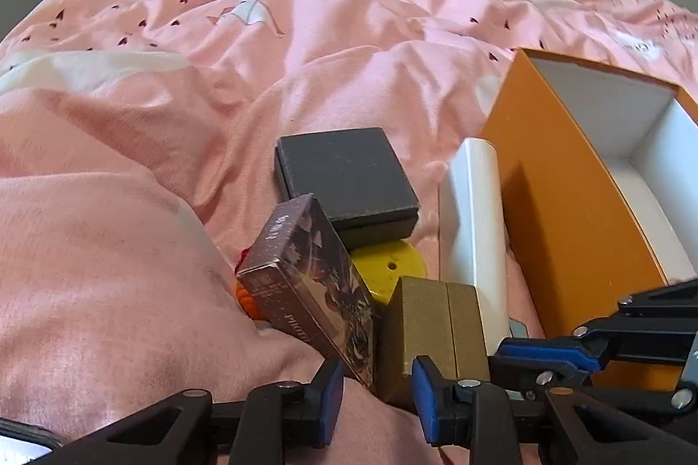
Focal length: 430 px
1. what is distance of the long white box to the camera
25.4 centimetres
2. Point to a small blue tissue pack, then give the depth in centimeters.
not visible
3. Where in the image do you see a tan cardboard box, and how far from the camera (in centimeters)?
x=434, y=330, 20.5 centimetres
4. Locate the open orange box with one point.
x=562, y=227
